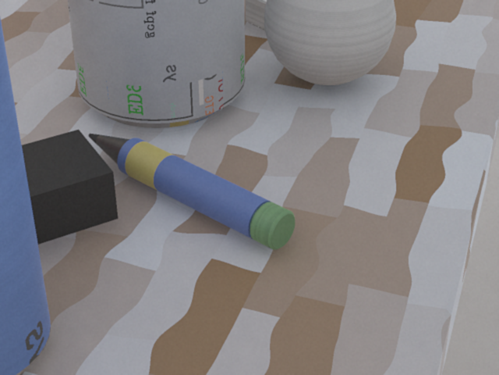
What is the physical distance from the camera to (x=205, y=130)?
435 mm

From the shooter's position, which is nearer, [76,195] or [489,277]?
[76,195]

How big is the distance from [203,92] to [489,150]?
0.415 ft

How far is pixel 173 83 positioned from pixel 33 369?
151 millimetres

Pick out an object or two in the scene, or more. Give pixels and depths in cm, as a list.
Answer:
- marker [200, 190]: 37.3 cm

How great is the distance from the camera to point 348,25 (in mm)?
428

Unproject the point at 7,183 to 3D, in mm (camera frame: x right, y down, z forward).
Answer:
(-68, -1, 275)

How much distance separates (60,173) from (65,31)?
0.565 feet

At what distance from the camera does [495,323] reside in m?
1.317

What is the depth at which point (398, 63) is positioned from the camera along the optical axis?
486mm

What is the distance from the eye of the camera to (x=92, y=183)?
36.6cm

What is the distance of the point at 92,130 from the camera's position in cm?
43.5

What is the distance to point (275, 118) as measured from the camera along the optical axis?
443 mm

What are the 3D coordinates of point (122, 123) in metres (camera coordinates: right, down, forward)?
(-0.057, -0.029, 0.440)

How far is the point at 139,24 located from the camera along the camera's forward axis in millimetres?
402

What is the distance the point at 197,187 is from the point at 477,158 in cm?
12.4

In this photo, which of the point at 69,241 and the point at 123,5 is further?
the point at 123,5
